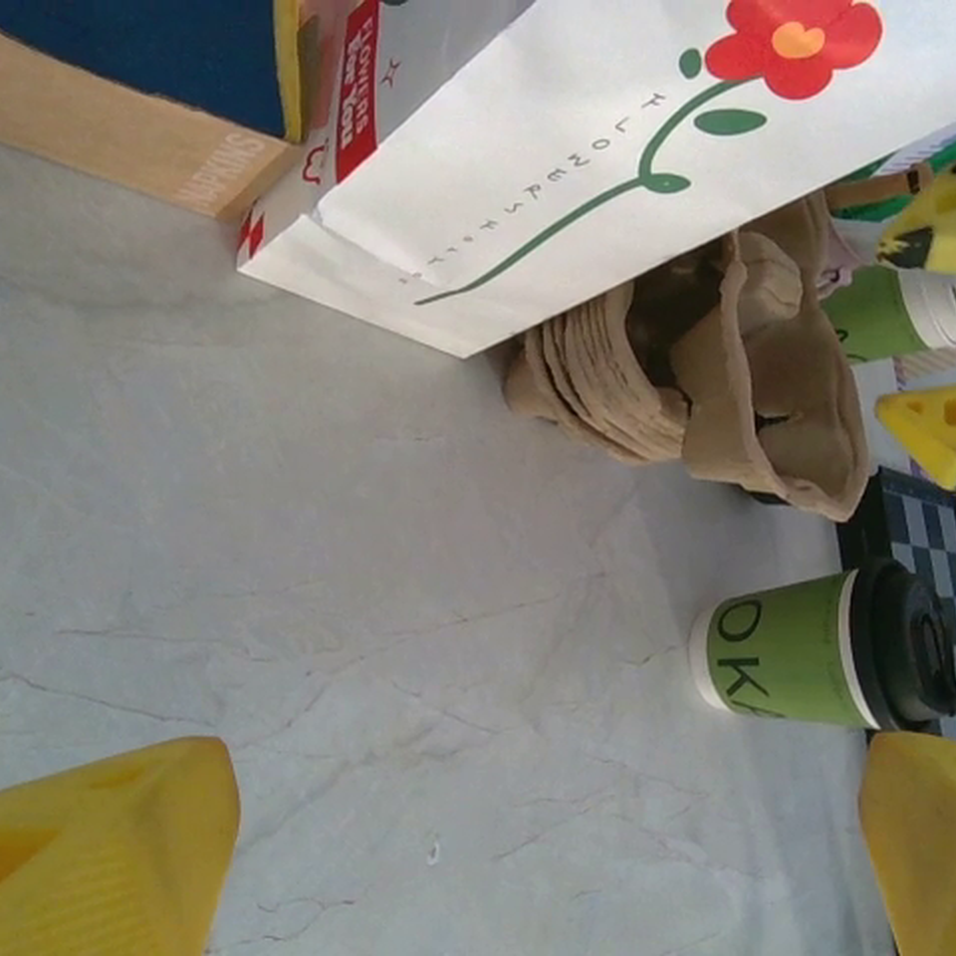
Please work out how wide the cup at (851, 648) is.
Approximately 7.3 cm.
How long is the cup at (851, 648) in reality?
Approximately 13.4 cm.
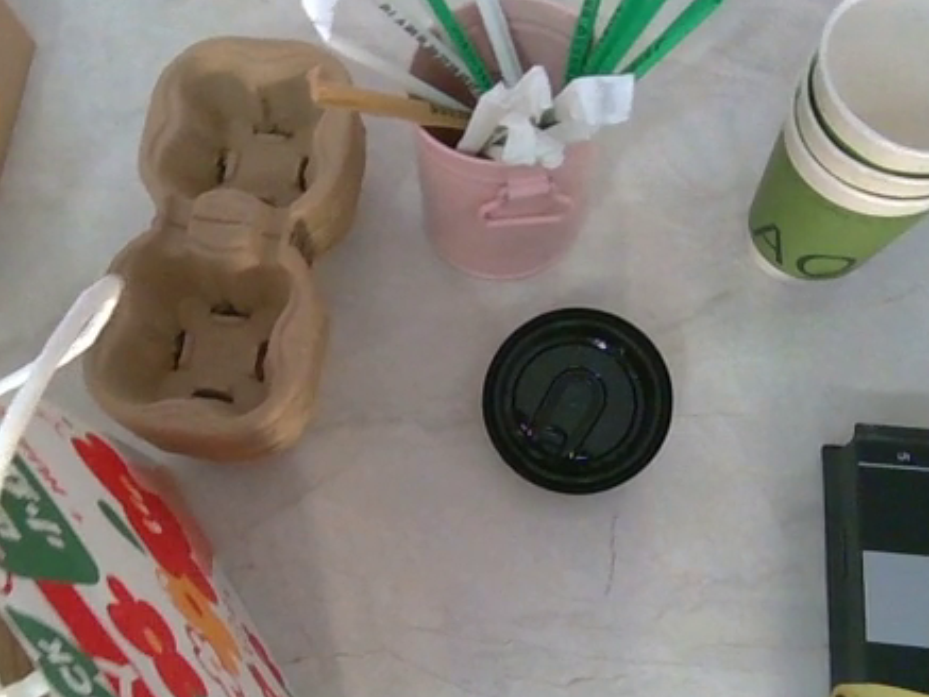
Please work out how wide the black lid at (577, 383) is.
Approximately 8.9 cm.
